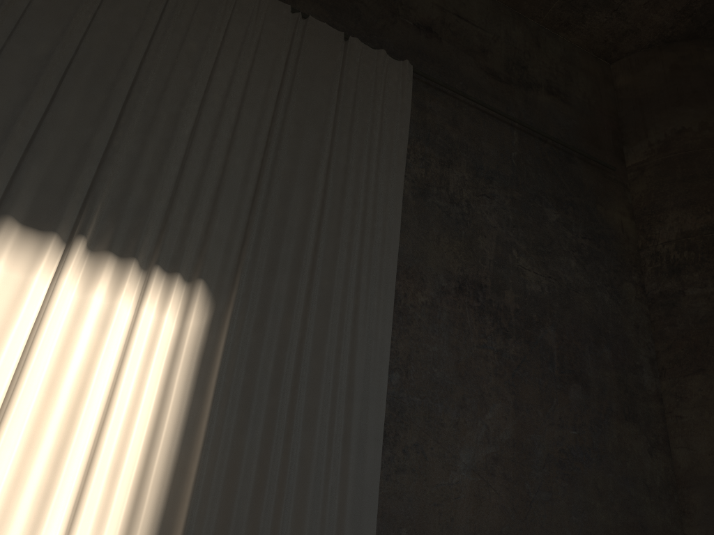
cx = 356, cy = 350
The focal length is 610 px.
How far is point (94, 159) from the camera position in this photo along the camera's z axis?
5.52 metres

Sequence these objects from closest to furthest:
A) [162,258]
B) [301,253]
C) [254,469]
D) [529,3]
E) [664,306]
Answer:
[254,469] < [162,258] < [301,253] < [664,306] < [529,3]

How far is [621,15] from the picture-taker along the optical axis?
10161 mm

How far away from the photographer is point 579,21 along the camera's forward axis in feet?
33.9

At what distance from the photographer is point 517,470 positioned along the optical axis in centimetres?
633

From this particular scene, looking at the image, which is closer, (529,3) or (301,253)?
(301,253)

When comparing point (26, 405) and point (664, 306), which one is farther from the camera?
point (664, 306)

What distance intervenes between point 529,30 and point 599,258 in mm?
4436

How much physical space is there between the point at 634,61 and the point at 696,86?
4.18 ft

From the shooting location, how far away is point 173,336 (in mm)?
5189

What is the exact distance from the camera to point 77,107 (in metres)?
5.67

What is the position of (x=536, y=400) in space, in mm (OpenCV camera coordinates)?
(2006, 558, 6846)

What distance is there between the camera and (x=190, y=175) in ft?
19.3

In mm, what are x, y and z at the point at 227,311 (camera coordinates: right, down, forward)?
(-1151, -343, 5451)

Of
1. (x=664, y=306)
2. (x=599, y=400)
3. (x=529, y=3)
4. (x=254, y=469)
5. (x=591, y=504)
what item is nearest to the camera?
(x=254, y=469)

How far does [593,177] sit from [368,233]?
4.52 m

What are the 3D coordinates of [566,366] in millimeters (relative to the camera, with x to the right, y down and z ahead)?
(2488, 196, 7275)

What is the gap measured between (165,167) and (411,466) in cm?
365

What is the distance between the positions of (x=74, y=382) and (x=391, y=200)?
12.9 ft

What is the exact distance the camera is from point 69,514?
14.2 ft

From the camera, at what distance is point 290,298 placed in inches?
229

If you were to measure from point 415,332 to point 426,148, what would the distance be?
8.98 feet

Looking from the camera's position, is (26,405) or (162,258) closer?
(26,405)
